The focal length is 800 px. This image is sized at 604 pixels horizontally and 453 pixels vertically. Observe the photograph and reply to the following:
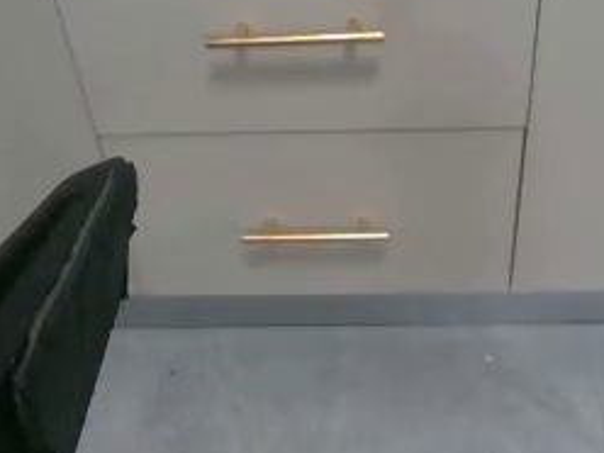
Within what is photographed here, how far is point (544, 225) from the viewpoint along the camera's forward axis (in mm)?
859

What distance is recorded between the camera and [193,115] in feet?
2.591

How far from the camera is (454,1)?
684 millimetres

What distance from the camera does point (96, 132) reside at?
81.5 centimetres

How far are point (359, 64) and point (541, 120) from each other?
0.630 feet

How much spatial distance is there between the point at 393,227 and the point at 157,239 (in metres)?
0.267

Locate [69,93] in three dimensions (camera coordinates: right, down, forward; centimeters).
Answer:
(-21.9, -12.8, 78.4)

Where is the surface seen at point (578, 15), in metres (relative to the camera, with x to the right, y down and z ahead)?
(0.249, -0.190, 0.686)

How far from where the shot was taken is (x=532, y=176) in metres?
0.814

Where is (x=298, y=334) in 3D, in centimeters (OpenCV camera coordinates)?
(-0.1, 13.2, 98.9)

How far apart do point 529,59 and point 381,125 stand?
0.515ft

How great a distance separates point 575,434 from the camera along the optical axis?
825mm

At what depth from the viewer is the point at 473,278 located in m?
0.922

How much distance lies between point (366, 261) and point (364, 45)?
28.5 centimetres

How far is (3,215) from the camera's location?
913mm

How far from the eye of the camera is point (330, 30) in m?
0.714

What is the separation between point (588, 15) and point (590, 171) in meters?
0.184

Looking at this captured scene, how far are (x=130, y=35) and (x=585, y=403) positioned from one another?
60.4cm
